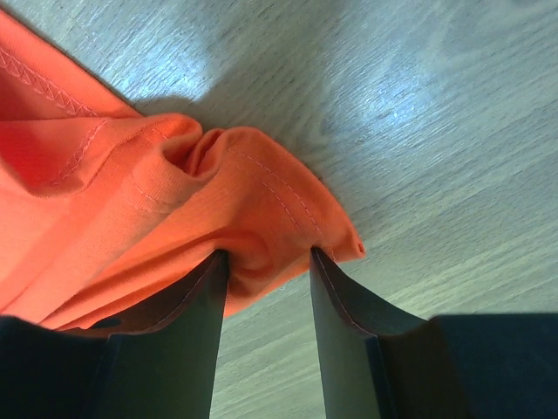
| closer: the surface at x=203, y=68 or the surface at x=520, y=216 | the surface at x=203, y=68 |
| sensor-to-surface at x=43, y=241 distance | 6 inches |
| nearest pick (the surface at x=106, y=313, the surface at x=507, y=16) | the surface at x=507, y=16 |
